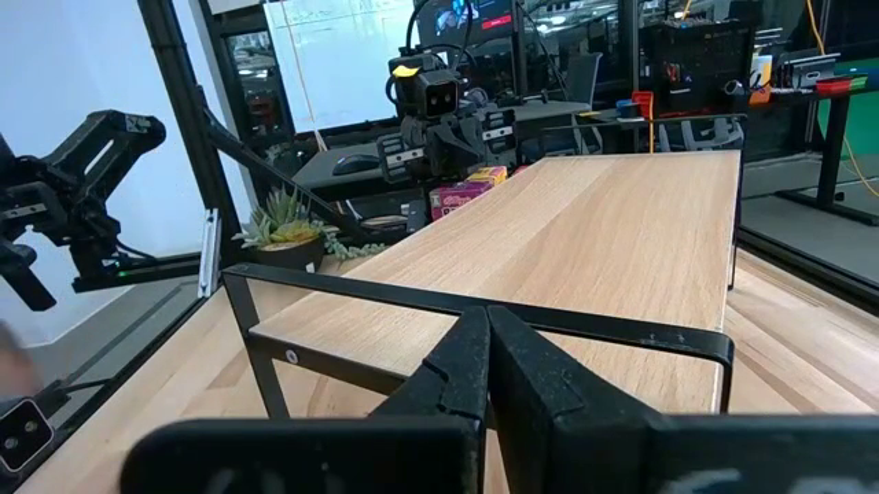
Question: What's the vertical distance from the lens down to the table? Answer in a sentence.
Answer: The camera is 24.4 centimetres above the table.

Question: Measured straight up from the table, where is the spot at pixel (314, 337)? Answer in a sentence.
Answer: Measured up from the table, the spot at pixel (314, 337) is at 14.7 centimetres.

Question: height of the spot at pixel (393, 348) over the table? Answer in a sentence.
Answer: Measured up from the table, the spot at pixel (393, 348) is at 14.7 centimetres.

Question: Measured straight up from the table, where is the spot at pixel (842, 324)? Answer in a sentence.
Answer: The spot at pixel (842, 324) is 0.0 centimetres above the table.

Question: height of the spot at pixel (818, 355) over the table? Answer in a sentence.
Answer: Relative to the table, the height of the spot at pixel (818, 355) is 0.0 centimetres.

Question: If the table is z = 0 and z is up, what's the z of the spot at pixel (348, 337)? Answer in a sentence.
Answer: Measured up from the table, the spot at pixel (348, 337) is at 14.7 centimetres.

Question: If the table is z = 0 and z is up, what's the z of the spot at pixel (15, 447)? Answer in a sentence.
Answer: Measured up from the table, the spot at pixel (15, 447) is at 2.9 centimetres.

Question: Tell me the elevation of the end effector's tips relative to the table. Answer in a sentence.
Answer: The tool tip's height over the table is 18.9 centimetres.

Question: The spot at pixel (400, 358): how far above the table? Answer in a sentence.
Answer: Measured up from the table, the spot at pixel (400, 358) is at 14.6 centimetres.

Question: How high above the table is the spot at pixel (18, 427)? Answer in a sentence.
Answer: Relative to the table, the height of the spot at pixel (18, 427) is 4.1 centimetres.

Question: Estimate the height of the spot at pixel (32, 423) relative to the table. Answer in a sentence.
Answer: Relative to the table, the height of the spot at pixel (32, 423) is 3.6 centimetres.

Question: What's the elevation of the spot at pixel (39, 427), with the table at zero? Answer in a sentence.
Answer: Relative to the table, the height of the spot at pixel (39, 427) is 3.0 centimetres.

